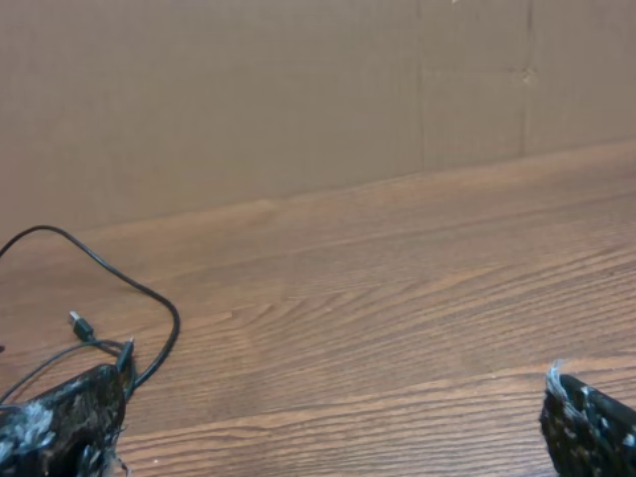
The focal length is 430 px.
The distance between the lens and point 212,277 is 46.8 centimeters.
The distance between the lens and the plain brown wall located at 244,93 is 56.3 centimeters.
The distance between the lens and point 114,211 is 63.3 centimeters.
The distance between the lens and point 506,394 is 27.8 centimeters.
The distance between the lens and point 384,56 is 54.7 centimeters.
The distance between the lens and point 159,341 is 39.0 centimeters.
